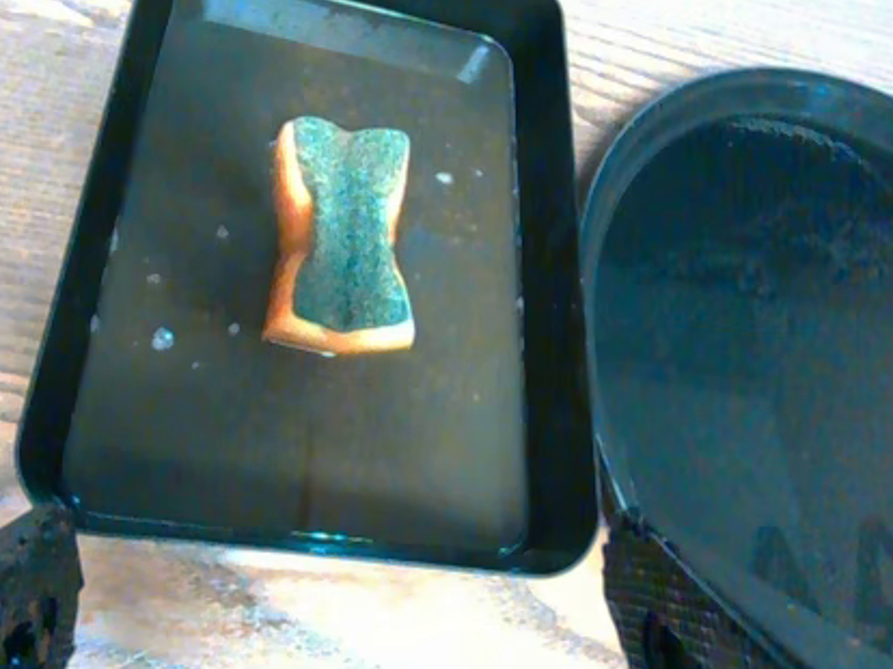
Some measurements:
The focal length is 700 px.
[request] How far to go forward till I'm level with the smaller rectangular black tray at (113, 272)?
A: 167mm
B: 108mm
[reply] A
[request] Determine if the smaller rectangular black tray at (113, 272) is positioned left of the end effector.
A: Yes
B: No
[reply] A
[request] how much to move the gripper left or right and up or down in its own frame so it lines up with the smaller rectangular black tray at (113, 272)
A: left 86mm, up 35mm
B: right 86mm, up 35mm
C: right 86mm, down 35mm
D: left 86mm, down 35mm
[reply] D
